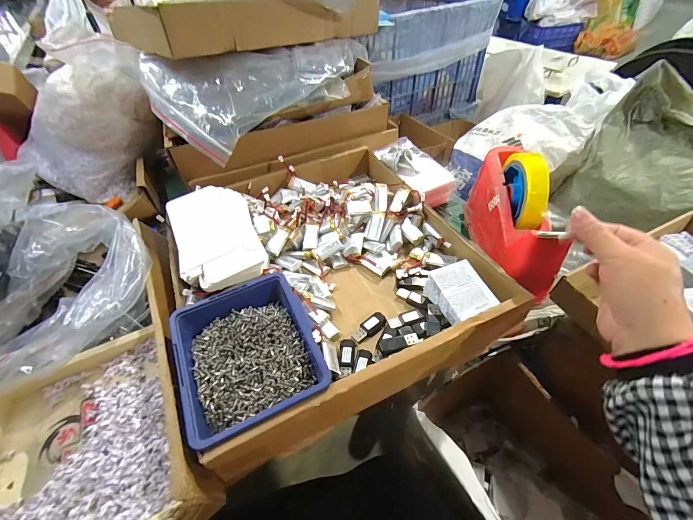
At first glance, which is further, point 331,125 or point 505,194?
point 331,125

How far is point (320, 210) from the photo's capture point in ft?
1.58

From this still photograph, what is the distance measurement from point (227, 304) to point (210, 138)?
227 mm

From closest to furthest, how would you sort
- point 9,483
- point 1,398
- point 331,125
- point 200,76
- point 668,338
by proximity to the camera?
point 668,338 → point 9,483 → point 1,398 → point 200,76 → point 331,125

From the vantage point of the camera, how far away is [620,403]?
0.754ft

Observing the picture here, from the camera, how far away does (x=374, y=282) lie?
424 millimetres

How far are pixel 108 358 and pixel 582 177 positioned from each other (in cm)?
127.3

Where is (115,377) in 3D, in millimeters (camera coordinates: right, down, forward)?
(-246, 125, 343)

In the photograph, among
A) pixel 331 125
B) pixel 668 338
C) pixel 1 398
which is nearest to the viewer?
pixel 668 338

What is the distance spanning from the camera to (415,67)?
1.32 m

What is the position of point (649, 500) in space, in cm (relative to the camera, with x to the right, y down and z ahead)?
(20.2, 16.0, 21.4)

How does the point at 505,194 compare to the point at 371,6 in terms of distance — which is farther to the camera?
the point at 371,6

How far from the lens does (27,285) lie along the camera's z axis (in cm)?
37.9

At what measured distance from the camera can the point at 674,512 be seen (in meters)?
0.20

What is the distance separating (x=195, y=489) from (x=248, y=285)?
18.2cm

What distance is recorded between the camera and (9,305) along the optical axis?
359 mm

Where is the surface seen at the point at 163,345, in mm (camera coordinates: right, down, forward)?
(-181, 85, 318)

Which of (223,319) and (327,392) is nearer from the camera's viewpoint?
(327,392)

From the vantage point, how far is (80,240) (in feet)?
1.36

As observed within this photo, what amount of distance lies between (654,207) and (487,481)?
898 mm

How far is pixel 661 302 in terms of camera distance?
0.751 ft

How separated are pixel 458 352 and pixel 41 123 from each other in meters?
0.70

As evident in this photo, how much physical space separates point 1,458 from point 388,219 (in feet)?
1.55
